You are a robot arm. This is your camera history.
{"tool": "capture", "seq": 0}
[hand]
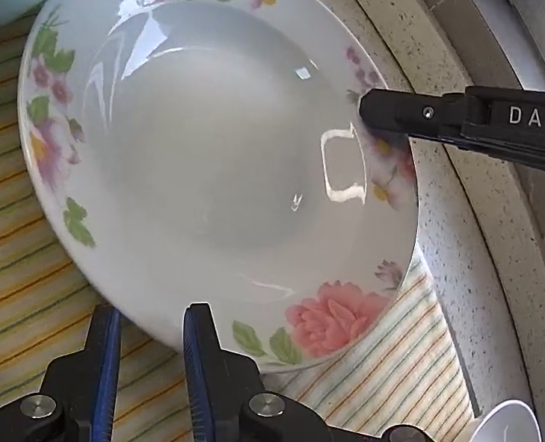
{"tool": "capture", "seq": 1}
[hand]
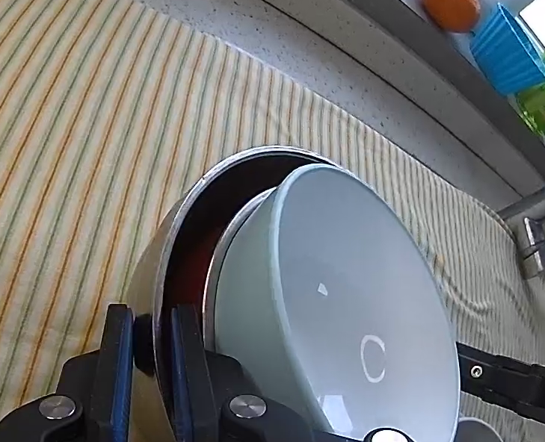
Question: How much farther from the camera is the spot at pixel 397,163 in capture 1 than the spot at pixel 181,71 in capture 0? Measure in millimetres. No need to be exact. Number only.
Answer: 194

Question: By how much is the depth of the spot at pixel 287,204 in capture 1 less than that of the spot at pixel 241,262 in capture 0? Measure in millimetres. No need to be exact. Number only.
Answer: 43

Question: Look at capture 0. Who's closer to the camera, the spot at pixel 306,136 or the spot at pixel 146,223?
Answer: spot at pixel 146,223

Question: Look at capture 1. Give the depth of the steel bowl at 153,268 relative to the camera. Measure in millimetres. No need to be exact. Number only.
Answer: 121

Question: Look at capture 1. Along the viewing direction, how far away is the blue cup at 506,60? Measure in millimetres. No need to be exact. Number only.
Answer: 479

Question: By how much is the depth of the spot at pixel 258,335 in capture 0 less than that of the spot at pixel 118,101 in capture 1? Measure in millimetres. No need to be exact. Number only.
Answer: 68

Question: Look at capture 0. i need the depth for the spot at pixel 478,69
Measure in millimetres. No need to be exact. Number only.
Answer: 324

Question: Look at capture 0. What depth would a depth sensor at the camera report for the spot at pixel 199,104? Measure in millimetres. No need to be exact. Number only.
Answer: 186

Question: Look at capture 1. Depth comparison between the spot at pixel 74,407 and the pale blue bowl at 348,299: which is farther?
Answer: pale blue bowl at 348,299

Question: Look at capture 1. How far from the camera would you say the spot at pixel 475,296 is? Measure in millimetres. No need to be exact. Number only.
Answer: 383

